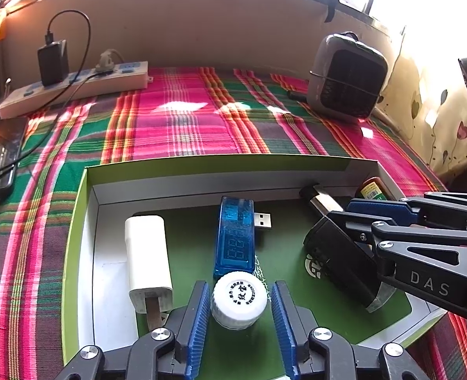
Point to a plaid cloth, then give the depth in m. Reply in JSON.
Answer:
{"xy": [179, 123], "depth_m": 0.244}

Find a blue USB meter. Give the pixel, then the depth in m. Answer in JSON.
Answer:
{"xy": [234, 242], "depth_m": 0.133}

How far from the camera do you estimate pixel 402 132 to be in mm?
435

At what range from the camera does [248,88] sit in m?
0.37

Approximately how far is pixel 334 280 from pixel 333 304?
0.63 inches

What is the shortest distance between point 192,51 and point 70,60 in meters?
0.25

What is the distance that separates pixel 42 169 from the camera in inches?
6.79

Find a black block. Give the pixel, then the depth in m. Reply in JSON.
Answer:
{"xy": [340, 265], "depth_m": 0.133}

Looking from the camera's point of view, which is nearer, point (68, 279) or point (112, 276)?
point (68, 279)

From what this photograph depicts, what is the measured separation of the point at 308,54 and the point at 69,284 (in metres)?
0.57

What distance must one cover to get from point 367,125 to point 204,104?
0.949ft

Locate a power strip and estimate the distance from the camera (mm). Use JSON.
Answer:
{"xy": [83, 84], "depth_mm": 272}

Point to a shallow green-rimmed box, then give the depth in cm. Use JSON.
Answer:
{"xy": [81, 211], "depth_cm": 11.6}

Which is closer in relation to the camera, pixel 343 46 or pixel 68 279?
pixel 68 279

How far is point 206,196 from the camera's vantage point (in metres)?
0.17

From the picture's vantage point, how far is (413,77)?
436 mm

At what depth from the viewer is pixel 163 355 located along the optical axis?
64 mm

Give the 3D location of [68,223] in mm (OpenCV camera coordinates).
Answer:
(-116, 19, 139)

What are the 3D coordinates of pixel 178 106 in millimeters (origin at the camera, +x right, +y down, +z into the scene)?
(-67, -103, 279)

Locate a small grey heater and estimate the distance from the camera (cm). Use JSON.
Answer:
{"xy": [348, 73], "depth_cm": 29.4}

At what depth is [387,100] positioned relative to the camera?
1.679 ft

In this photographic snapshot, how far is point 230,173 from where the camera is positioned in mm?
167
